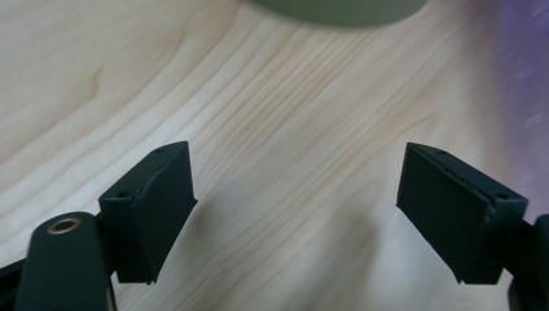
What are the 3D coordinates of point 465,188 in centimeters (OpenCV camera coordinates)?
(4.6, 0.8, 6.8)

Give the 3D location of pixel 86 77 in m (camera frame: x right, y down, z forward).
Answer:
(-0.090, -0.038, 0.133)

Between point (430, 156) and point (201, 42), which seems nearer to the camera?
point (430, 156)

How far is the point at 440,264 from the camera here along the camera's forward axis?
4.18 inches

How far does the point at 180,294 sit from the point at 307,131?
0.082m

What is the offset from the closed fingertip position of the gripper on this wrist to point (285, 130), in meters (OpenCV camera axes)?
(-0.005, -0.019, 0.015)

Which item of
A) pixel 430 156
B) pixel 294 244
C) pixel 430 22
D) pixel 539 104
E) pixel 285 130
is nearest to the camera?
pixel 430 156

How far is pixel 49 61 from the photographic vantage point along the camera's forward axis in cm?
13.6

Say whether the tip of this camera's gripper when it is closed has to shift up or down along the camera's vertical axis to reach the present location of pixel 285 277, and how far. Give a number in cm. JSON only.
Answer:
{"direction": "down", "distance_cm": 3.6}

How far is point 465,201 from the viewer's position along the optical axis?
6.8cm

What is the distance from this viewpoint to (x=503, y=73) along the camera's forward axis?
15.9 centimetres

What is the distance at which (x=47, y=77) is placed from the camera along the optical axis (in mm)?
131

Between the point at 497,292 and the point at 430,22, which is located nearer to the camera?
the point at 497,292

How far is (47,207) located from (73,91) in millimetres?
56

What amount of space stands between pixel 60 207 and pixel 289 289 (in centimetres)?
9.0

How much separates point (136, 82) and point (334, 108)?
3.79 inches

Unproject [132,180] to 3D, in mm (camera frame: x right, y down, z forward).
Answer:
(-37, 6, 72)

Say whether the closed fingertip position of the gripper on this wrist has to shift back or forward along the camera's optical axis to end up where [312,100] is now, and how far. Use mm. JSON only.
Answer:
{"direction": "forward", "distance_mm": 24}

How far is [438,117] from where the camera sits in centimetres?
14.0

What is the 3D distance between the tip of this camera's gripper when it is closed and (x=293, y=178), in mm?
5

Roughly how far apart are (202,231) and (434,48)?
0.531 ft

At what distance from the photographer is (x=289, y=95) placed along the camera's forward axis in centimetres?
13.8

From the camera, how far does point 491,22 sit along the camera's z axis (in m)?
0.181

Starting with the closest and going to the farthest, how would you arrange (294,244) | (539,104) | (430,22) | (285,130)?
1. (294,244)
2. (285,130)
3. (539,104)
4. (430,22)

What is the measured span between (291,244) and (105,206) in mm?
65

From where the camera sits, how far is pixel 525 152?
5.28 inches

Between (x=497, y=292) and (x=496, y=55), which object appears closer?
(x=497, y=292)
